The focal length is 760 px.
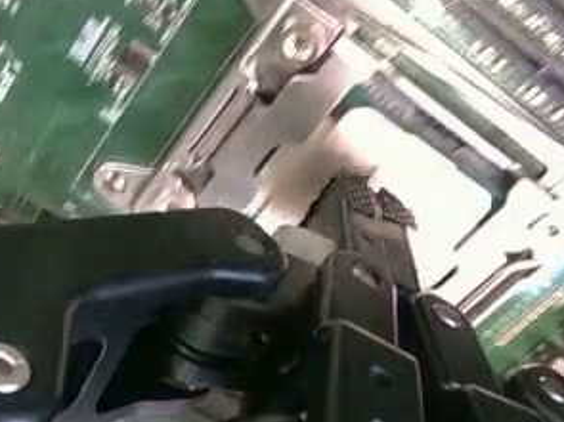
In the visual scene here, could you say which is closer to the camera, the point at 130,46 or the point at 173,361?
the point at 173,361

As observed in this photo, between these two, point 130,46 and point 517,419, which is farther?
point 130,46

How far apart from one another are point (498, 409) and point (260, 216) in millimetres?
79

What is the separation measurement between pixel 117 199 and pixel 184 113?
0.026 meters

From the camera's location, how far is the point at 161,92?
6.20 inches

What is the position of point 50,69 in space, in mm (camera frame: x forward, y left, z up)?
(156, 46, 28)

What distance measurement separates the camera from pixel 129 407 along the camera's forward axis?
10.0cm

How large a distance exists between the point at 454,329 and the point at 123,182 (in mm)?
83

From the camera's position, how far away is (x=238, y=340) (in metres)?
0.108

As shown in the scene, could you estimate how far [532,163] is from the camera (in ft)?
0.525

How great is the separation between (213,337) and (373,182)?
2.49 inches

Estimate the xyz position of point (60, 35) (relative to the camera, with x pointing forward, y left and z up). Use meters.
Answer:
(0.152, 0.043, 0.034)

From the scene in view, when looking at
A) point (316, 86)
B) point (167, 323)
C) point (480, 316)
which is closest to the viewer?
point (167, 323)

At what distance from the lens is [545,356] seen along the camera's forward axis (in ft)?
0.615

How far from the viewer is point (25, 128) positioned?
16.3 cm

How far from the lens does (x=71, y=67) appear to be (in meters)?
0.156

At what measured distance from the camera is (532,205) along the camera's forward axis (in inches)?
6.39

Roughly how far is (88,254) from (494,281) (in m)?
0.110

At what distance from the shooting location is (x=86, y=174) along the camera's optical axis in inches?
6.61

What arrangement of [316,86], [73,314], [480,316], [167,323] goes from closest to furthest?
[73,314]
[167,323]
[316,86]
[480,316]

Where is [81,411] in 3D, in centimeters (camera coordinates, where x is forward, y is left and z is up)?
(9.3, 2.5, -2.5)

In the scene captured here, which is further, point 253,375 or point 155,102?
point 155,102
